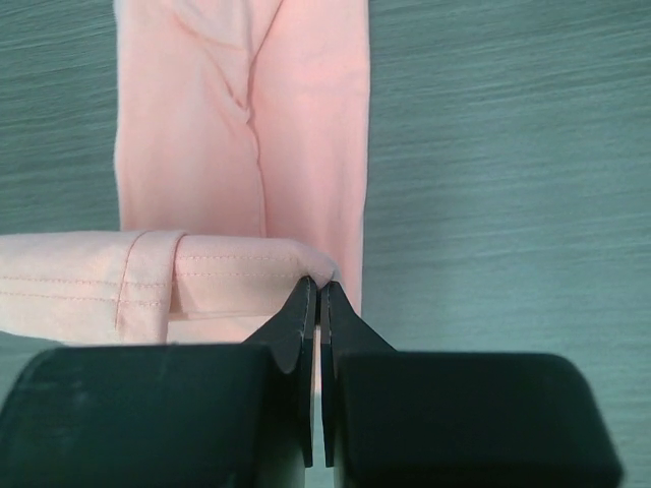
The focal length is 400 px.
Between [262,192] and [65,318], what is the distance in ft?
0.565

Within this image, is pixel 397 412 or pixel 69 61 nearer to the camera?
pixel 397 412

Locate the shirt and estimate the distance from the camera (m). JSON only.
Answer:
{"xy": [234, 122], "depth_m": 0.307}

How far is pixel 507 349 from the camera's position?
0.277 metres

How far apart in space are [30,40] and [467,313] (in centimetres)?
42.1

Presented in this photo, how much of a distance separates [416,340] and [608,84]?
0.717 feet

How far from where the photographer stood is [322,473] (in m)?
0.083

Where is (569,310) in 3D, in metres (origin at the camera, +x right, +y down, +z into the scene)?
(0.166, 0.046, 0.270)

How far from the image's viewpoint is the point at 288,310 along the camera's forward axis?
0.109 m

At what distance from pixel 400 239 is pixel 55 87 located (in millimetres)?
313

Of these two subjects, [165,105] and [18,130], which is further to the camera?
[18,130]

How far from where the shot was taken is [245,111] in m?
0.304

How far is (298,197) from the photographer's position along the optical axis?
0.982 feet

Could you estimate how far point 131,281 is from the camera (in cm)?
15.0

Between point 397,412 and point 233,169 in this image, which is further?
point 233,169

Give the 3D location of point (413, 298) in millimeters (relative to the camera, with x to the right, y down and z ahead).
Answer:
(62, 40, 287)

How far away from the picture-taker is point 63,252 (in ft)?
0.525

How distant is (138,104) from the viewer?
1.020 feet
